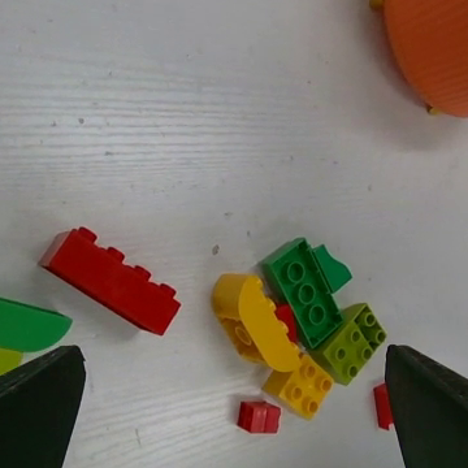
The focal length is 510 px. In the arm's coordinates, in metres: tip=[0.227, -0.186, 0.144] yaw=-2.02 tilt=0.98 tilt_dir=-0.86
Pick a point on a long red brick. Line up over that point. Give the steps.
Long red brick: pixel (111, 278)
Where the gripper would land: (106, 326)
Error right in the image ≈ -0.005 m
Error up in the image ≈ 0.024 m
Image right, in the arm's axes = (cos(yaw), sin(yaw)) = (cos(-2.02), sin(-2.02)) = (-0.434, -0.901)
Image up, in the arm's axes = (-sin(yaw), cos(yaw)) = (0.901, -0.434)
Move = error right × image right + error up × image up = -0.005 × (-0.434, -0.901) + 0.024 × (0.901, -0.434) = (0.024, -0.006) m
New position = tip + move = (0.227, -0.186) + (0.024, -0.006) = (0.251, -0.192) m
Distance to move = √(0.024² + (-0.006)²) = 0.025 m
Already lined up (within 0.02 m)? 0.025 ≥ 0.02, so no
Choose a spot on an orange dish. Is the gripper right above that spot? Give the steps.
Orange dish: pixel (455, 53)
Where the gripper would land: (106, 326)
Error right in the image ≈ 0.192 m
Error up in the image ≈ 0.159 m
Image right, in the arm's axes = (cos(yaw), sin(yaw)) = (cos(-2.02), sin(-2.02)) = (-0.434, -0.901)
Image up, in the arm's axes = (-sin(yaw), cos(yaw)) = (0.901, -0.434)
Move = error right × image right + error up × image up = 0.192 × (-0.434, -0.901) + 0.159 × (0.901, -0.434) = (0.060, -0.242) m
New position = tip + move = (0.227, -0.186) + (0.060, -0.242) = (0.287, -0.428) m
Distance to move = √(0.060² + (-0.242)²) = 0.249 m
Lined up (within 0.02 m)? 0.249 ≥ 0.02, so no
